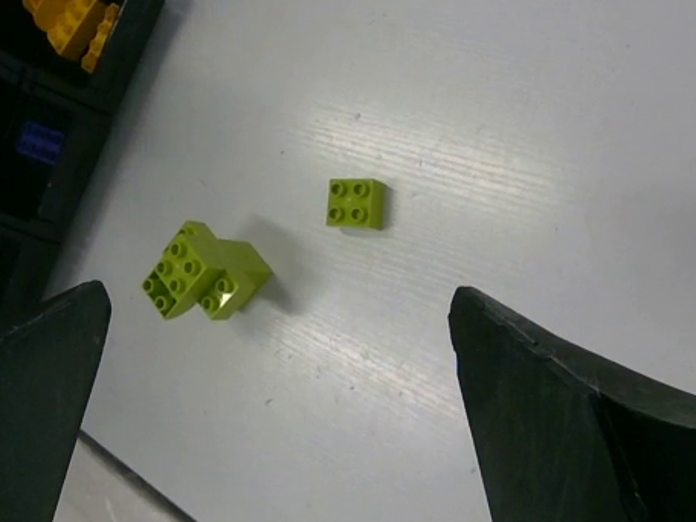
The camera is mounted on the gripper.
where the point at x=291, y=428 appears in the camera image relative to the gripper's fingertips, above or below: Below.
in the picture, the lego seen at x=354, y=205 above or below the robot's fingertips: Above.
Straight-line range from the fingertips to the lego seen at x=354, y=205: 10in.
